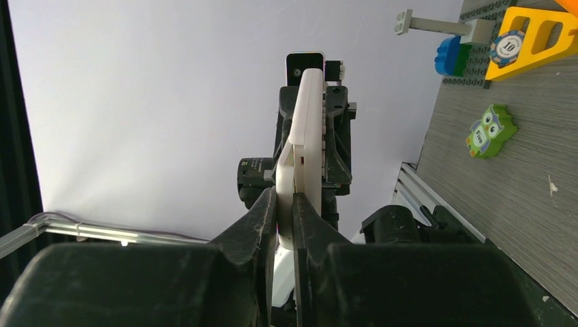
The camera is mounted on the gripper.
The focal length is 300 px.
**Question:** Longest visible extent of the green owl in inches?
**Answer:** 2.8 in

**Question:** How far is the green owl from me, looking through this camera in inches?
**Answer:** 15.4 in

